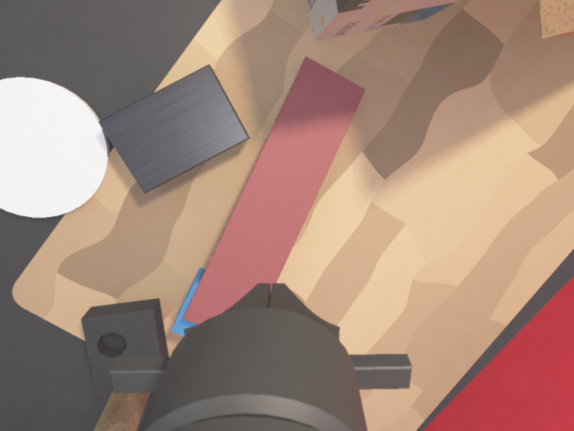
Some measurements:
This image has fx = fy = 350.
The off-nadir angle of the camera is 17 deg.
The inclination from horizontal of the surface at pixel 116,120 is 1 deg.
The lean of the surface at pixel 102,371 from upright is 90 deg.
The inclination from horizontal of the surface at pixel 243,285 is 8 deg.
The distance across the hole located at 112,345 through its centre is 2 cm.
